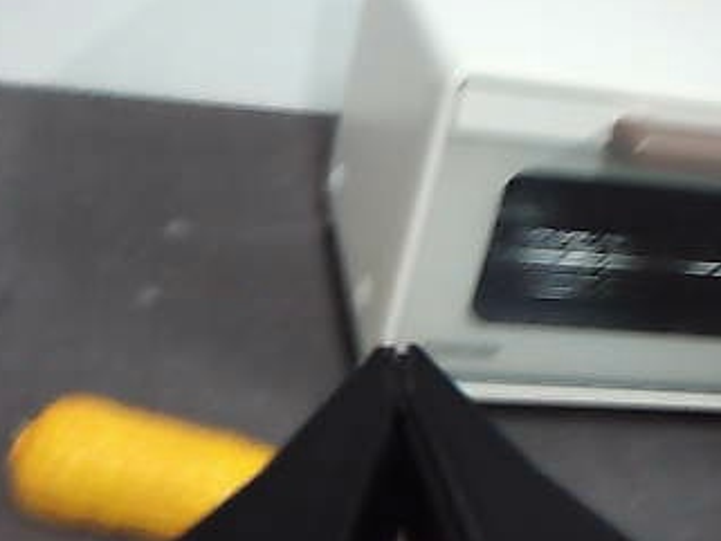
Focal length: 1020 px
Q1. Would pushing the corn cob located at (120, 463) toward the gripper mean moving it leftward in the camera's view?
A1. no

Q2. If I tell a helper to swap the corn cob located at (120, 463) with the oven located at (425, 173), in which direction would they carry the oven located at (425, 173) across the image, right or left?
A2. left

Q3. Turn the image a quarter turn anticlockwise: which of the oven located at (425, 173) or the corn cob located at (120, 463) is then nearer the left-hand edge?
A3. the oven

